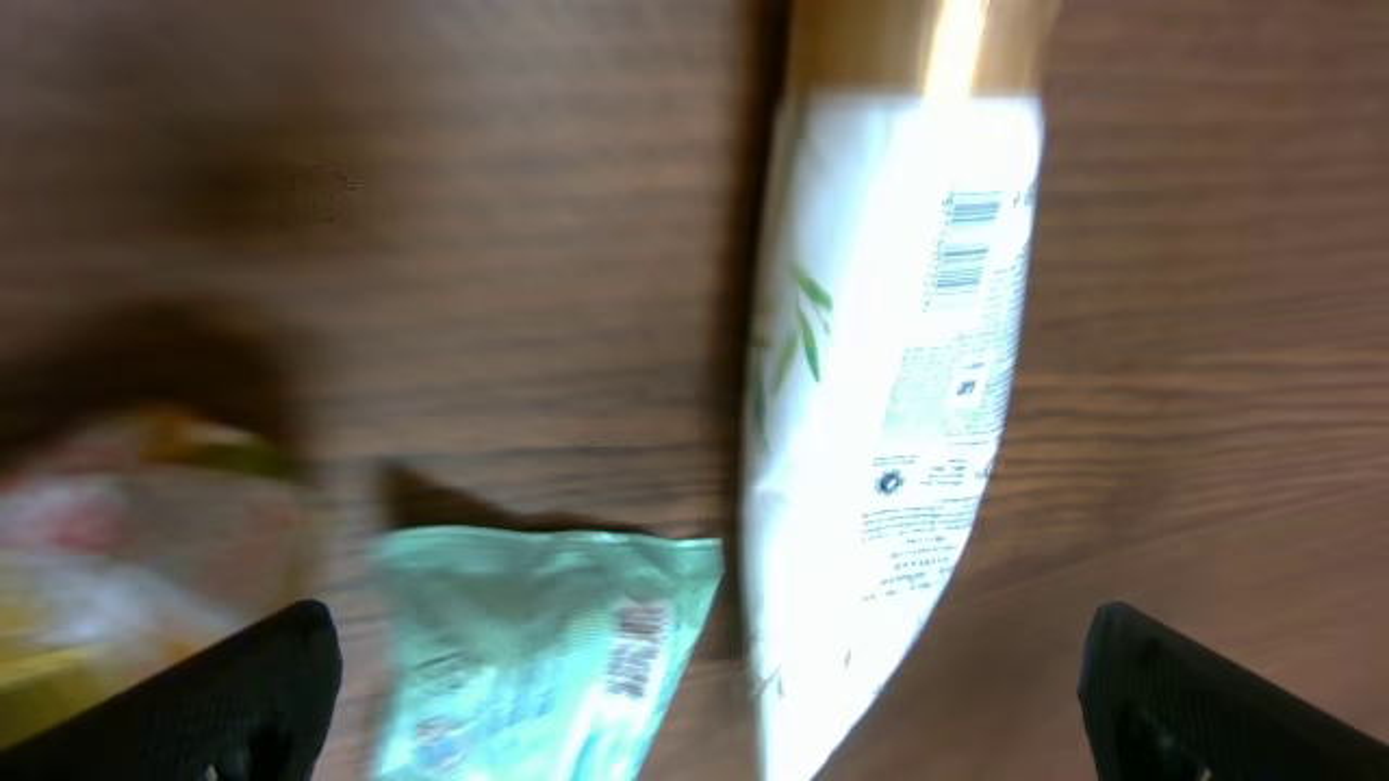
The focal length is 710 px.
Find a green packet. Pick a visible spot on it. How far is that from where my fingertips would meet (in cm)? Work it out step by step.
Where the fingertips would meet: pixel (690, 642), depth ~ 9.5 cm
Green packet: pixel (548, 621), depth ~ 15.5 cm
Ahead = object depth - fingertip depth = 15.5 - 9.5 = 6.0 cm
Right of the fingertips ~ -3.2 cm
Down from the fingertips ~ 1.7 cm
Straight-line distance = sqrt(ahead**2 + right**2 + down**2) = sqrt(6.0**2 + (-3.2)**2 + 1.7**2) = 7.0 cm
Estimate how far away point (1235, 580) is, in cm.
31.5
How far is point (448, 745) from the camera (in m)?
0.15
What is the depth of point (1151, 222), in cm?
20.7
